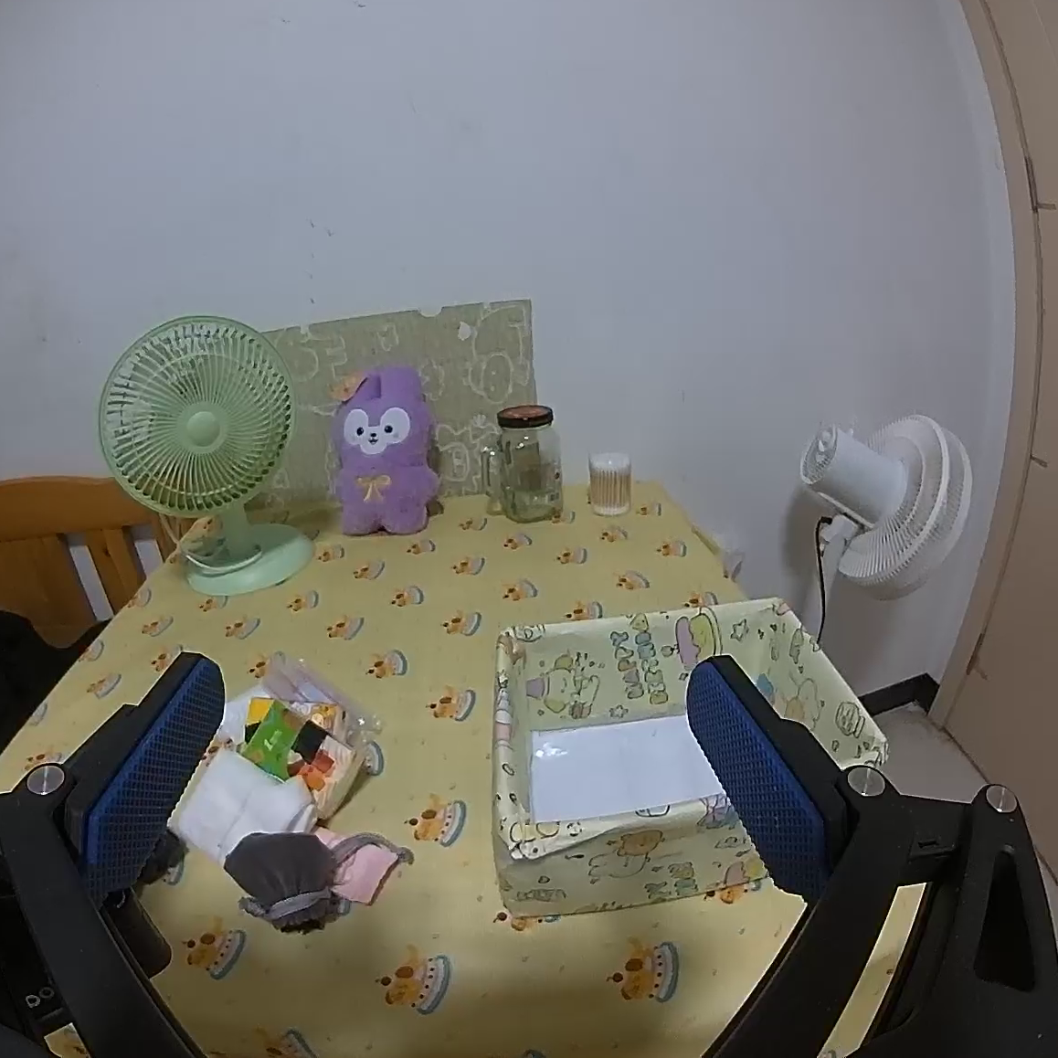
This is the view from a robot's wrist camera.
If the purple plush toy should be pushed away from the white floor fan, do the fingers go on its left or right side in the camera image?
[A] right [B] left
A
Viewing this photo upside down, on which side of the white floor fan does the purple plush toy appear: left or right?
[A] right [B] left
A
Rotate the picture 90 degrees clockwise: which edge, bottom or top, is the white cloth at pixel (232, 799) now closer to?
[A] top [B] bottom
A
